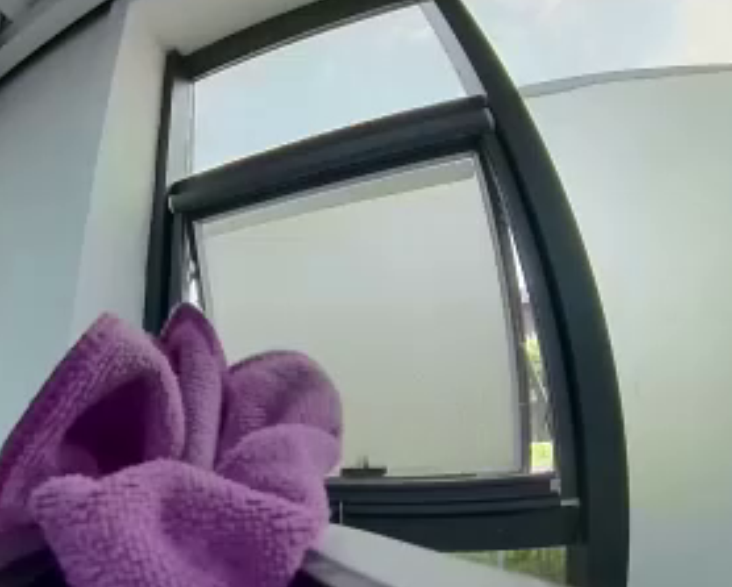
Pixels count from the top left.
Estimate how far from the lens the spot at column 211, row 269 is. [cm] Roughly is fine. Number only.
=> 105
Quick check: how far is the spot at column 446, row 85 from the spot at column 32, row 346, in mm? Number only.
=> 1223
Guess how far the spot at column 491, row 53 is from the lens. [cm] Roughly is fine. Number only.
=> 97
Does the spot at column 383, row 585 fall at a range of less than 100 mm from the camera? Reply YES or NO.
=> YES.
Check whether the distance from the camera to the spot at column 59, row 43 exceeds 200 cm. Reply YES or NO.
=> NO.
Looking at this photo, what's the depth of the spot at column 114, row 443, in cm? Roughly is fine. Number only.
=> 8
